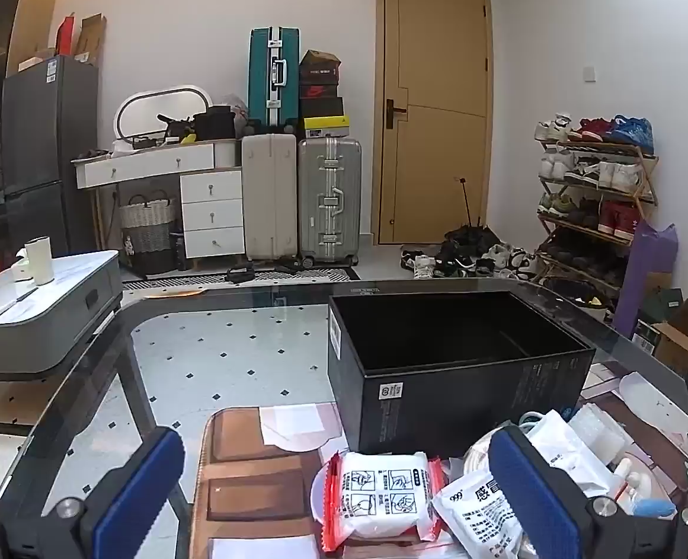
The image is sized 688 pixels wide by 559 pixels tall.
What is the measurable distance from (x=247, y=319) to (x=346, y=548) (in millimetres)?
346

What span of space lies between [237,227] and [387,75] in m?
1.436

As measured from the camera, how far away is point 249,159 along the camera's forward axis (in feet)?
5.880

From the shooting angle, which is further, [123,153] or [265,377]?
[123,153]

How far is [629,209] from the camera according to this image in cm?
119.4

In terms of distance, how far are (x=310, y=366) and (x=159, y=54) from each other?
248.5cm

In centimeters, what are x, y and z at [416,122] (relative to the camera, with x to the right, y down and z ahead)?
(49.8, -109.9, 233.3)

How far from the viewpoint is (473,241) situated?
2.325m

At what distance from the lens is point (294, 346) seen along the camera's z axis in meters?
0.375

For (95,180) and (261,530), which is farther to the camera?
(95,180)

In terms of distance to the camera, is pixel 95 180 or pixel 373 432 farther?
pixel 95 180

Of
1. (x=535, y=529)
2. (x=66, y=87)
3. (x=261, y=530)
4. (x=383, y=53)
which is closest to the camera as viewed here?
(x=535, y=529)

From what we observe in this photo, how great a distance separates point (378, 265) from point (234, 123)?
116.4 centimetres

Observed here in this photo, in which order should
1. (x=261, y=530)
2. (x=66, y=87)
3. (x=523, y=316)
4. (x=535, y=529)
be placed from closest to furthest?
1. (x=535, y=529)
2. (x=261, y=530)
3. (x=523, y=316)
4. (x=66, y=87)

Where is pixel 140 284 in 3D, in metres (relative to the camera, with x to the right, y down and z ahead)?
(-1.106, 0.003, 1.763)

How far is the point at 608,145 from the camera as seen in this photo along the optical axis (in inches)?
48.49

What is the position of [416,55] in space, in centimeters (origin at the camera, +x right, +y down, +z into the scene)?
(50.5, -157.9, 216.3)

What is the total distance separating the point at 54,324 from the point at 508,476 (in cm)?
93.5

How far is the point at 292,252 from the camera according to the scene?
200.8cm

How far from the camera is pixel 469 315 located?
0.310m

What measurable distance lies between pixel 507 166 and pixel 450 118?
1.721ft

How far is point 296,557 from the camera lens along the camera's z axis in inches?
5.51

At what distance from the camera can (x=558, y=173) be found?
1534 mm
